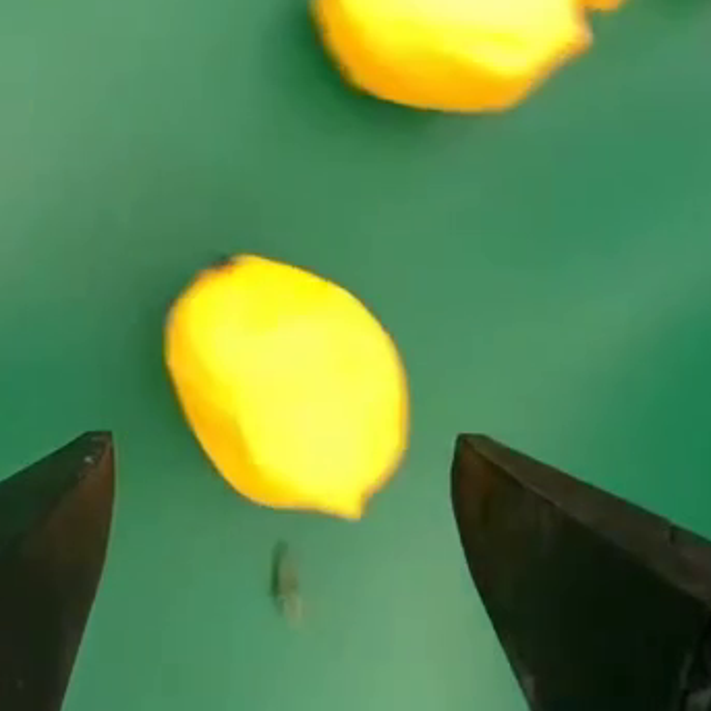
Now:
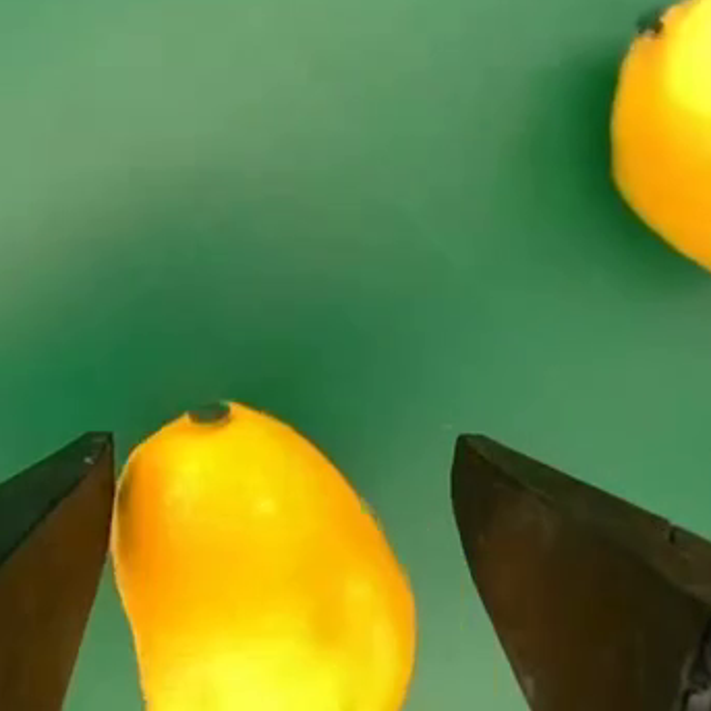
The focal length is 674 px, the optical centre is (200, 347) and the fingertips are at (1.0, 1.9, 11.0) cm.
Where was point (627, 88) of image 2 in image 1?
[327, 21]
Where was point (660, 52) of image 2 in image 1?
out of view
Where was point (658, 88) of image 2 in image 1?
[345, 14]
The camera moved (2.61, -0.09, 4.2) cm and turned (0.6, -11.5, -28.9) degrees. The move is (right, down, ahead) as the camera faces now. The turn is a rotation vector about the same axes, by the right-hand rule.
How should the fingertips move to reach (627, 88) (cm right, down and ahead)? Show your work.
In image 1: (327, 21)
Lens distortion: small
With the camera's turn undone = (327, 21) rotated by (-0.6, 11.5, 28.9) degrees = (624, 147)
Parallax in y = 147 − 88 = 59 px
Pixels from centre = 147 − 347 = -200 px
Depth = (focal length × move down − pixels from centre × move ahead) ÷ parallax = (674 × (-0.09) − (-200) × 4.2) ÷ 59 = (-60.66 − (-840)) ÷ 59 = 779.34 ÷ 59 = 13.2 cm
Right of the camera ≈ 8.5 cm
Down from the camera ≈ -5.2 cm
Offset = (right, down, depth) − fingertips = (8.5, -5.2, 13.2) − (1.0, 1.9, 11.0) = (7.5, -7.1, 2.2) cm
Between the fingers? no
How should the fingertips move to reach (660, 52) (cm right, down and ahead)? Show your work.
In image 1: out of view, so can't triangulate
Estimated depth ≈ 11.9 cm
Right of the camera = (x − centre x) × depth ÷ focal length = (660 − 200) × 11.9 ÷ 674 = 8.1 cm
Down from the camera = (y − centre y) × depth ÷ focal length = (52 − 347) × 11.9 ÷ 674 = -5.2 cm
Offset = (right, down, depth) − fingertips = (8.1, -5.2, 11.9) − (1.0, 1.9, 11.0) = (7.1, -7.1, 0.9) cm
Between the fingers? no
